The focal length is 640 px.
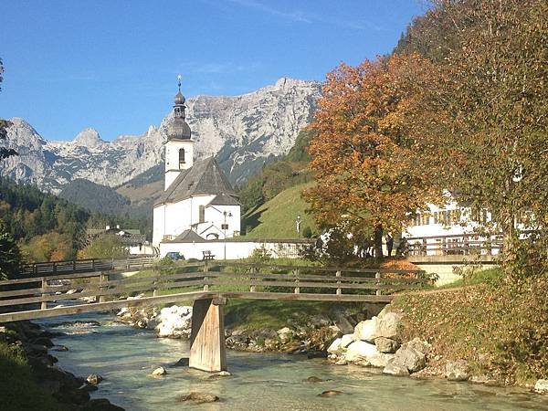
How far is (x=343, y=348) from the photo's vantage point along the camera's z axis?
28828mm

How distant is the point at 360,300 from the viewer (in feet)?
95.7

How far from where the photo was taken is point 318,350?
101ft

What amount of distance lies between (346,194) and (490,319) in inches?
688

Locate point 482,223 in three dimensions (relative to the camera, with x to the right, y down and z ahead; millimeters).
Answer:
(5926, 506, 18266)

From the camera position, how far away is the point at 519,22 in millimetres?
19656

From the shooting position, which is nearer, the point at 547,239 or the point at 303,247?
the point at 547,239

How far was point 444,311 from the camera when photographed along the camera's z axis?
2698cm

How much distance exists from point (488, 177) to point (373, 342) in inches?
489

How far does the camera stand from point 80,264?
4941 cm

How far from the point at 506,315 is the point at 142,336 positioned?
93.8 ft

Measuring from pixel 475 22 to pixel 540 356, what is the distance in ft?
42.8

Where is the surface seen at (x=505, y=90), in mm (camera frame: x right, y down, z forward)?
(6478, -3207, 18000)

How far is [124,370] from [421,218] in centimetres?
3191

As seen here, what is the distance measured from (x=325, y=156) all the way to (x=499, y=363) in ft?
55.1

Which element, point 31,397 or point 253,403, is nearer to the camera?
point 31,397

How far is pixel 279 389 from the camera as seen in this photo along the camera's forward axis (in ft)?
73.9

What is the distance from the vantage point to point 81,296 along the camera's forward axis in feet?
76.7

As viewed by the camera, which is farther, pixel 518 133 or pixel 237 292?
pixel 237 292

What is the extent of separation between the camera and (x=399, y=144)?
35.6m

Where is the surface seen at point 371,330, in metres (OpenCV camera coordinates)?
(4.25, 5.44, 28.09)

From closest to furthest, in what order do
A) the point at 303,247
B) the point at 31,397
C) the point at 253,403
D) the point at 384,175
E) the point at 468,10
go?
the point at 31,397 → the point at 253,403 → the point at 468,10 → the point at 384,175 → the point at 303,247

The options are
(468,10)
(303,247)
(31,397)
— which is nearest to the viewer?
(31,397)
